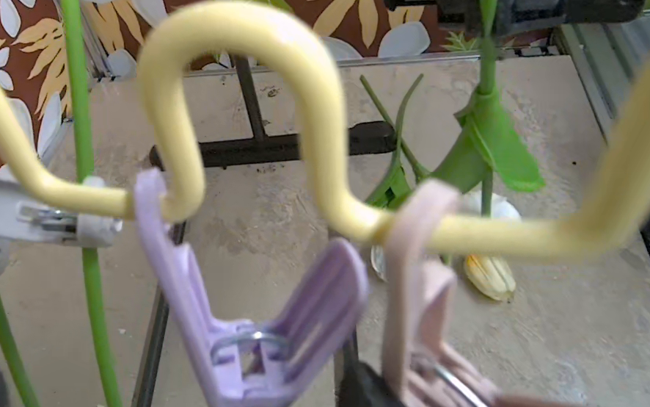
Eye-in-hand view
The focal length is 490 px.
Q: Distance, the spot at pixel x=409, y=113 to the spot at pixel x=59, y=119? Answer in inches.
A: That's roughly 22.1 in.
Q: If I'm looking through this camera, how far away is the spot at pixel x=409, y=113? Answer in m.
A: The depth is 0.678 m.
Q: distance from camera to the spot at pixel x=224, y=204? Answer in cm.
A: 61.0 cm or so.
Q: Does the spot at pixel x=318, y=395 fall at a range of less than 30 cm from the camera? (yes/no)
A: No.
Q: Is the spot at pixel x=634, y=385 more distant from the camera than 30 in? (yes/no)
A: No.
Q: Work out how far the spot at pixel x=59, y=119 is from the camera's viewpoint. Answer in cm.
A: Close to 76.4 cm.
